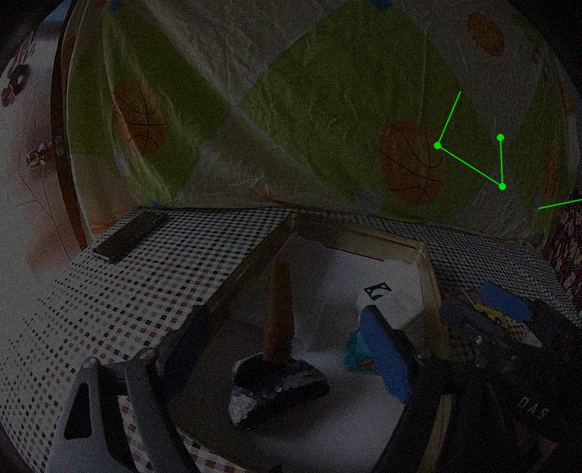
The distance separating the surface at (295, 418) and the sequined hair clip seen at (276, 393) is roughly 3 cm.
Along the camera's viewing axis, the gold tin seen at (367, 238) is 29 cm out.
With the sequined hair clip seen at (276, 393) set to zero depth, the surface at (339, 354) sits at 6 cm.
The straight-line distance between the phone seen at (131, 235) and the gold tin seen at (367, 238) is 38 cm.
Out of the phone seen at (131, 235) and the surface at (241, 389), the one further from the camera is the phone seen at (131, 235).
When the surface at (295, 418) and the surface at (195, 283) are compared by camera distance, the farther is the surface at (195, 283).
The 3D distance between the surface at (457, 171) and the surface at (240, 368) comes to 47 cm.
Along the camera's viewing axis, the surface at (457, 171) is 32 cm out.
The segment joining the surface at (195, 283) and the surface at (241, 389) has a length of 16 cm.
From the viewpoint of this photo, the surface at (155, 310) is 21 cm away.
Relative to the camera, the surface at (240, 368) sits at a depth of 12 cm.
